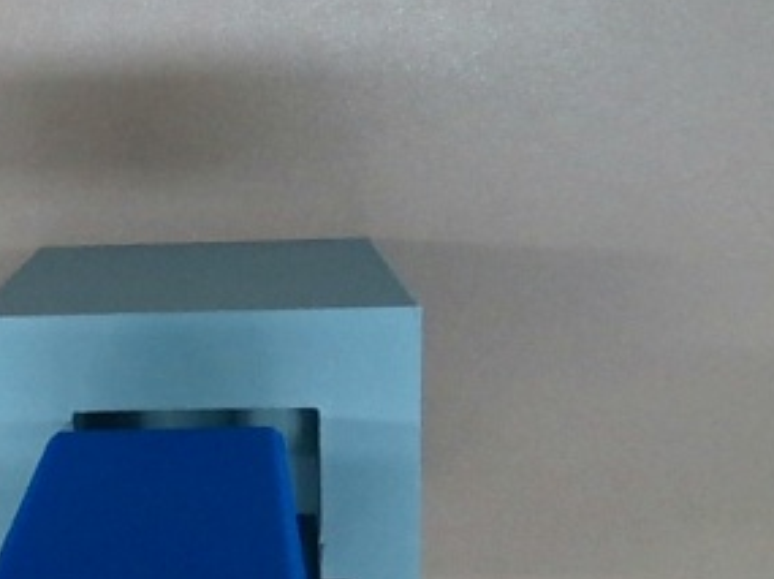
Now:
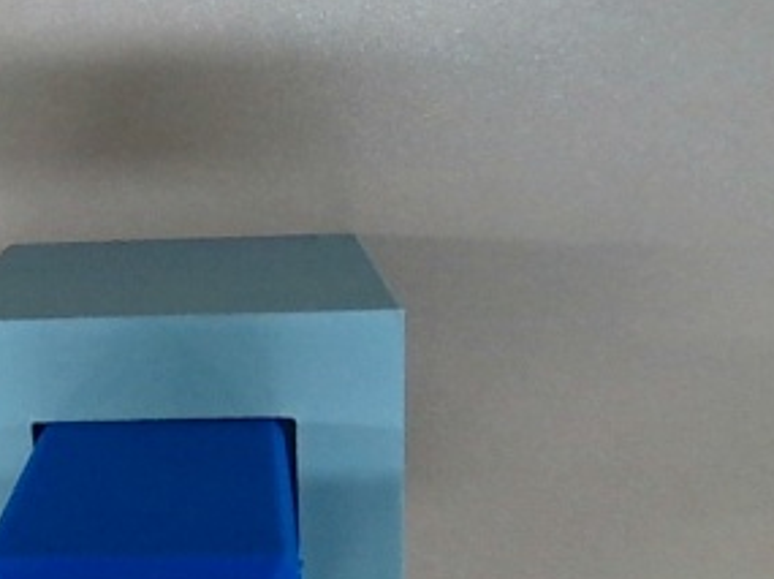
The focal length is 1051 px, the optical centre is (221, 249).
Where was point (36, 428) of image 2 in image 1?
[75, 419]
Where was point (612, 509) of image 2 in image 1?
[615, 512]
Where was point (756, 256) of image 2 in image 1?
[755, 272]
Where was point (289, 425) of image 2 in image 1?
[312, 416]
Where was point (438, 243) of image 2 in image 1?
[452, 254]
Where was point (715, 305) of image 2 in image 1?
[716, 318]
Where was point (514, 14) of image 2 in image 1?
[528, 38]
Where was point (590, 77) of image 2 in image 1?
[599, 98]
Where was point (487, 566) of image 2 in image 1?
[494, 565]
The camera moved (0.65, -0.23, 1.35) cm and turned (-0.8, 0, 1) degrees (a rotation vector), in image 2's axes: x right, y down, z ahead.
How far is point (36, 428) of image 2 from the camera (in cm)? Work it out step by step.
Match in image 1: (75, 419)
Lens distortion: small
With the camera's turn undone = (75, 419) rotated by (0.8, 0, -1) degrees = (78, 406)
Disparity in x = 78 − 36 = 42 px
Pixels from centre = 78 − 221 = -143 px
Depth = (focal length × move right − pixels from centre × move ahead) / disparity = (1051 × 0.65 − (-143) × 1.35) / 42 = (683.15 − (-193.05)) / 42 = 876.2 / 42 = 20.9 cm
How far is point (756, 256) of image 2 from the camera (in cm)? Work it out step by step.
Match in image 1: (755, 272)
Lens distortion: small
With the camera's turn undone = (755, 272) rotated by (0.8, 0, -1) degrees = (755, 248)
Disparity in y = 248 − 256 = -8 px, too small to triangulate
Estimated depth ≈ 27.2 cm
